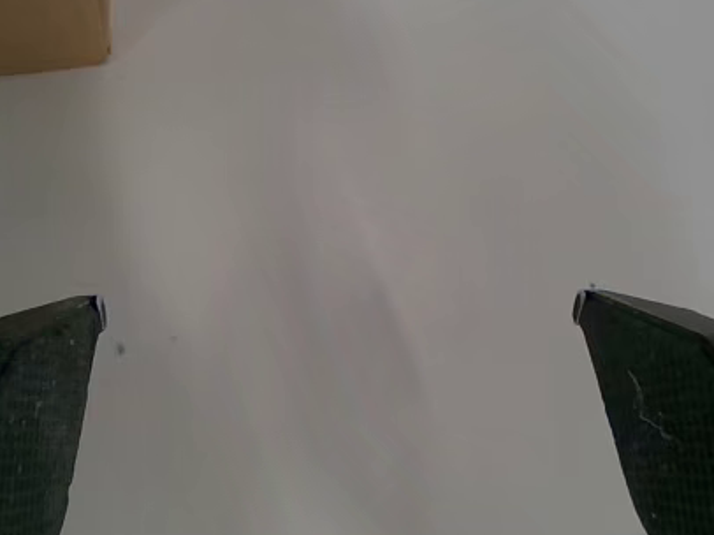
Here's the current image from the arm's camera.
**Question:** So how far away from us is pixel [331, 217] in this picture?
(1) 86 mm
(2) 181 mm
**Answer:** (2) 181 mm

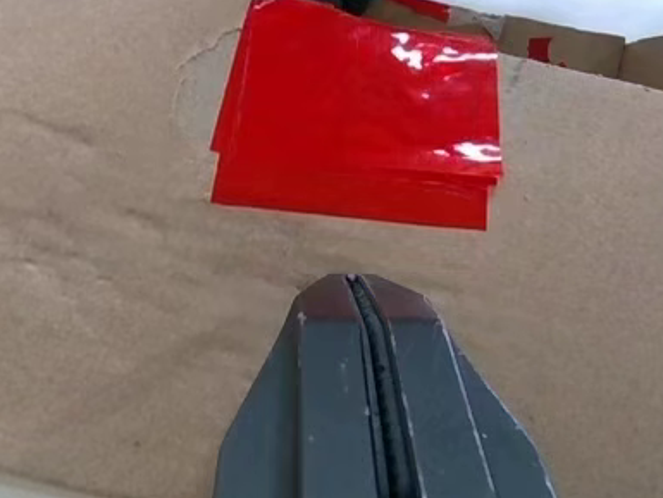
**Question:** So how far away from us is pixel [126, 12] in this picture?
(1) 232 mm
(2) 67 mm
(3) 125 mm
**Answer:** (3) 125 mm

